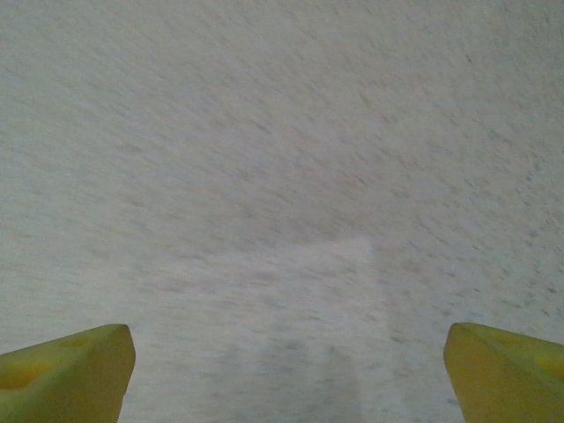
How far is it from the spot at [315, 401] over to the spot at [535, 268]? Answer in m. Best guess: 0.165 meters.
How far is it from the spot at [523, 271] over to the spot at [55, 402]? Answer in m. Best guess: 0.255 meters.
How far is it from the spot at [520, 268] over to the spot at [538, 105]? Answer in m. Best guess: 0.141 meters.
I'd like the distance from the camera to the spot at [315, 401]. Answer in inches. About 7.7 inches from the camera.
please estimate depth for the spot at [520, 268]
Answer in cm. That's 22.4 centimeters.
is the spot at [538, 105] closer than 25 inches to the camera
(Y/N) Y
